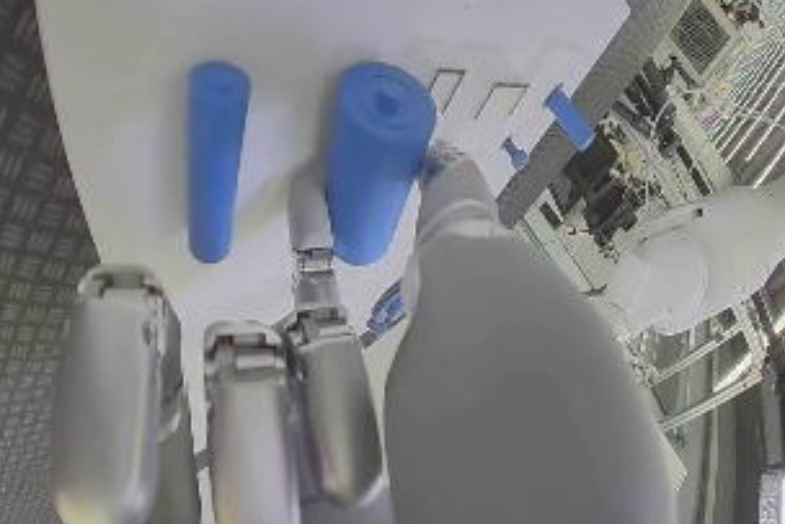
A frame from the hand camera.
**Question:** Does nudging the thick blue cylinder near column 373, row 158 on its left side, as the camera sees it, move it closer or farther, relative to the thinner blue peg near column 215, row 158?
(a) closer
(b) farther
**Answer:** (b) farther

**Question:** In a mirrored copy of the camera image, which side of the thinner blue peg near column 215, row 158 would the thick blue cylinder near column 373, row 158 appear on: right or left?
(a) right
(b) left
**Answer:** (b) left

